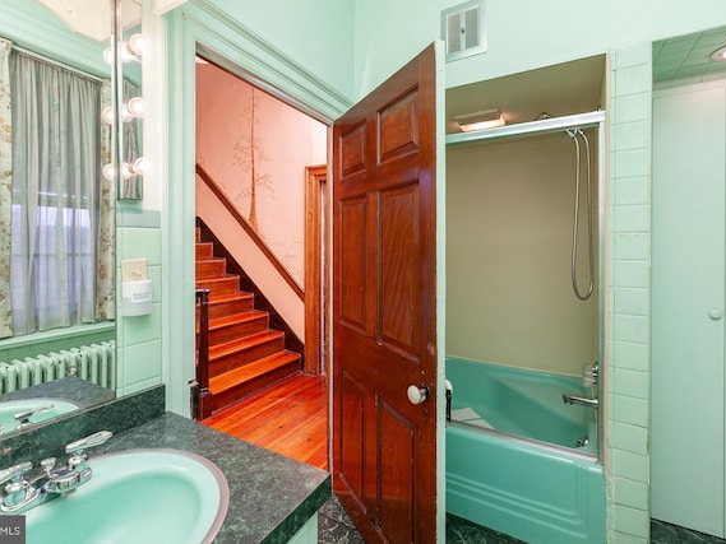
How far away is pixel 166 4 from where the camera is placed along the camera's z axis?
0.94 metres

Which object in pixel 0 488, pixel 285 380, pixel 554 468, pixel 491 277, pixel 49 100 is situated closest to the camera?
pixel 0 488

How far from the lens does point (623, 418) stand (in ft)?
4.72

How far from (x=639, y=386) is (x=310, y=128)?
10.7 ft

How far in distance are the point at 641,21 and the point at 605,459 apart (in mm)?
1673

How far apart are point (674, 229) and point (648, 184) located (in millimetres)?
474

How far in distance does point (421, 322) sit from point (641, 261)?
892mm

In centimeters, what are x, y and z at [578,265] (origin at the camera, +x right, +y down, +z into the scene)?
(134, -4, 234)

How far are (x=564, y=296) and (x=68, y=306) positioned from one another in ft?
8.25

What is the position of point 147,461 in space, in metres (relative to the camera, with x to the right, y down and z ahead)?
(-0.48, 0.42, 0.78)

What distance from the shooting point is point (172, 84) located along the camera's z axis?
3.36 ft

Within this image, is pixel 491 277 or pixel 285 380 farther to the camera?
pixel 285 380

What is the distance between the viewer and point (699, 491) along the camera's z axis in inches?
65.5

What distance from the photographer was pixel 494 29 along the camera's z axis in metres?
1.62

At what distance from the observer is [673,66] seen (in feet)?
5.13

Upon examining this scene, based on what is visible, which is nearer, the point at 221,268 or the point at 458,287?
the point at 458,287

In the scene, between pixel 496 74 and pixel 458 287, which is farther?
pixel 458 287

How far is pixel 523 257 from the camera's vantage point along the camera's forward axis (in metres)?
2.49

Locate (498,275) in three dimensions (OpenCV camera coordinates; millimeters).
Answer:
(936, 27, 2585)

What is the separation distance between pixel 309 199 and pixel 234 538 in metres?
3.26

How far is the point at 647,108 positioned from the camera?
1.39 m

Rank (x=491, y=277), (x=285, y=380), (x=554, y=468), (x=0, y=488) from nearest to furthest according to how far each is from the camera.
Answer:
(x=0, y=488) < (x=554, y=468) < (x=491, y=277) < (x=285, y=380)

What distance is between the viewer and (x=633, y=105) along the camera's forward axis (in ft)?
4.61
